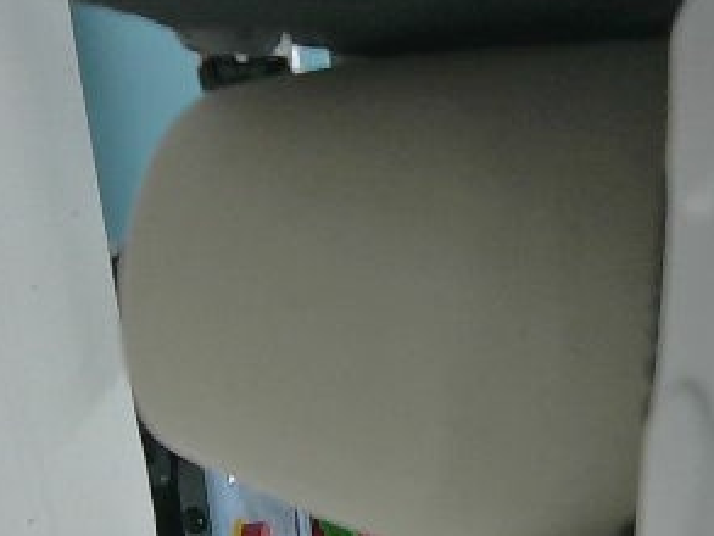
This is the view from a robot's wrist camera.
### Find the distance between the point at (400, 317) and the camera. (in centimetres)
10.9

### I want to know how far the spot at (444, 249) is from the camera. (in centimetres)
10.8

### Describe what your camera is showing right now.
A smooth, plain beige-grey object with rounded corners fills most of the view between pale surfaces on the left and right, with a patch of blue at the upper left and some colourful items partly visible at the bottom.

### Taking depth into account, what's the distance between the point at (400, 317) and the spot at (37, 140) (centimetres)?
42.1

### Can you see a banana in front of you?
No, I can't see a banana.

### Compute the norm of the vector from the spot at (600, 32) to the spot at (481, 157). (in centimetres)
1.6

